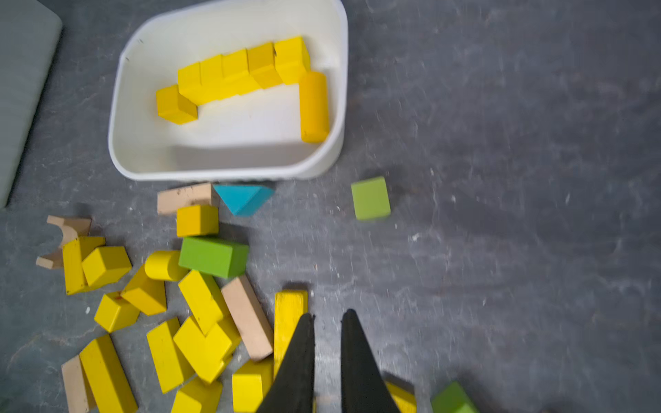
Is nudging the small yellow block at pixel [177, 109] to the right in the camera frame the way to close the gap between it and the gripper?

Yes

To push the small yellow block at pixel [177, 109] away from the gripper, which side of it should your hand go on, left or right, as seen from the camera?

Right

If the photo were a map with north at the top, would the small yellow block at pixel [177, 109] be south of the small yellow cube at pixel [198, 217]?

No

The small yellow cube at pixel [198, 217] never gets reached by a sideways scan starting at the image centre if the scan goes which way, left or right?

Right

